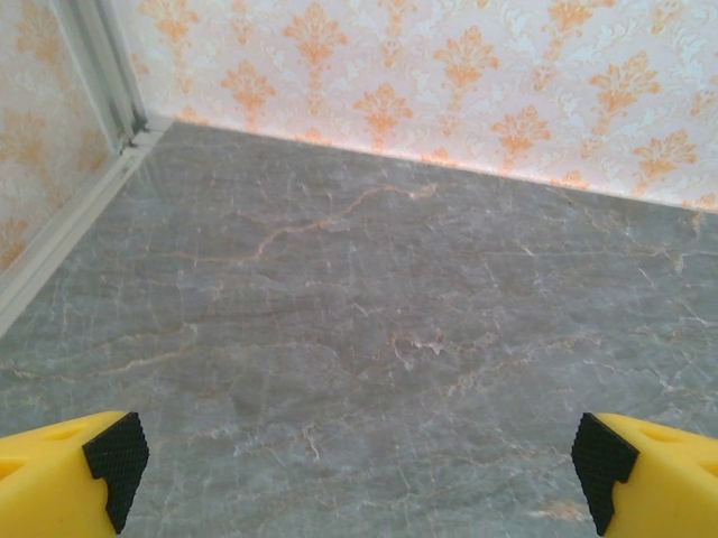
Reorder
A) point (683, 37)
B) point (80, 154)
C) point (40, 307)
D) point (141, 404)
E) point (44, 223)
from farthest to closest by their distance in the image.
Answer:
point (80, 154), point (44, 223), point (683, 37), point (40, 307), point (141, 404)

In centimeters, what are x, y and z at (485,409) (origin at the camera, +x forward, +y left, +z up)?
(29.3, -8.8, -9.3)

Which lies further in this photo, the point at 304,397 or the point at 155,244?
the point at 155,244

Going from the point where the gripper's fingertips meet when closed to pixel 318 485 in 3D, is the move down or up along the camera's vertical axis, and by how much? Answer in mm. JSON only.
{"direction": "down", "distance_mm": 91}

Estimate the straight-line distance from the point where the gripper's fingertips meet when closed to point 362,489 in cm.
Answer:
18.8

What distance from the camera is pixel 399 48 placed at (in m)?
0.407

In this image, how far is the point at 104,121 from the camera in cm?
47.2

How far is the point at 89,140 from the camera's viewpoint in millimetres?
460

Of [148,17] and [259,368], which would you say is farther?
[148,17]

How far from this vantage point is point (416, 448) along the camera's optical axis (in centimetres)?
27.3

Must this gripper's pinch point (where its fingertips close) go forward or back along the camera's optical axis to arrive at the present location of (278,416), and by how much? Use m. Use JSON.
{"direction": "forward", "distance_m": 0.187}

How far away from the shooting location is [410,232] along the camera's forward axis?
0.394 metres

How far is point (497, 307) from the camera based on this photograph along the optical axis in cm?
34.8

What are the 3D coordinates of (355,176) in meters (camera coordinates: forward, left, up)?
(0.440, -0.001, 0.093)

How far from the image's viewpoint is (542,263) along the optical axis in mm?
381

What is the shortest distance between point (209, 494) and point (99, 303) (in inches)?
6.56

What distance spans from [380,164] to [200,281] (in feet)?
0.721

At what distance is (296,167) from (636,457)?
0.406 metres

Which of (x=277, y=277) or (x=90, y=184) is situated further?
(x=90, y=184)

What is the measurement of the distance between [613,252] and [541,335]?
13.0cm

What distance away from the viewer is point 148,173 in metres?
0.422

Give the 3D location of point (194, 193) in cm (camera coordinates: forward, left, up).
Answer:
(40.8, 14.7, 7.1)

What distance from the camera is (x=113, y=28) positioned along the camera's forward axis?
1.425 feet

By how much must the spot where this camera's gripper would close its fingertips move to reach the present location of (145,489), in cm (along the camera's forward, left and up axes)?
(15.4, 11.9, -9.0)

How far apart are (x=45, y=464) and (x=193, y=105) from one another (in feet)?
1.605

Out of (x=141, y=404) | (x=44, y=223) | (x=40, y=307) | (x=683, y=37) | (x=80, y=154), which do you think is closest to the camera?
(x=141, y=404)

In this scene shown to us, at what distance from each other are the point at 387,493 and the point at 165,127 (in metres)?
0.427
